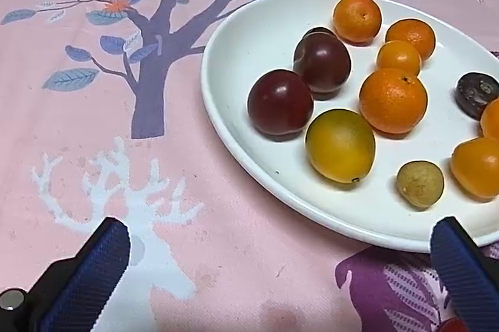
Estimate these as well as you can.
the yellow-green fruit at column 339, row 139 breadth: 3.7 centimeters.
which nearer the white plate or the yellow-green fruit at column 339, row 139: The yellow-green fruit.
